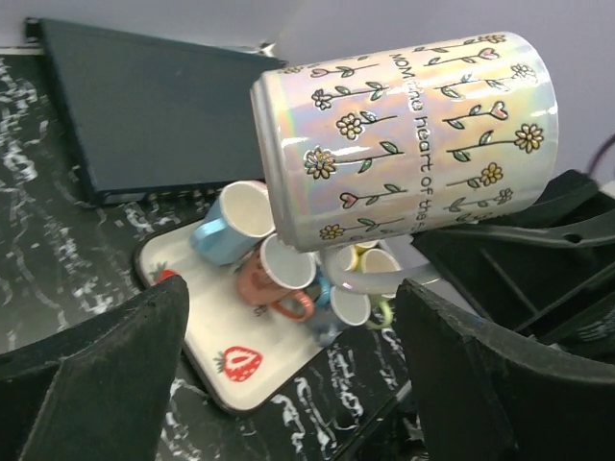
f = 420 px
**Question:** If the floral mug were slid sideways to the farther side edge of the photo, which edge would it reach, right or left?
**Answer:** left

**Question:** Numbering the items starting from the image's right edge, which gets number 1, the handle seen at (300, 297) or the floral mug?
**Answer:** the floral mug

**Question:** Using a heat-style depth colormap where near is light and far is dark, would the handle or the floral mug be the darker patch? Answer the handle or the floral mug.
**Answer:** the handle

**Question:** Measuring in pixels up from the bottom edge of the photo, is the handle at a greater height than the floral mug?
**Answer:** no

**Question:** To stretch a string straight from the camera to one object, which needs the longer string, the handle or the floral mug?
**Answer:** the handle

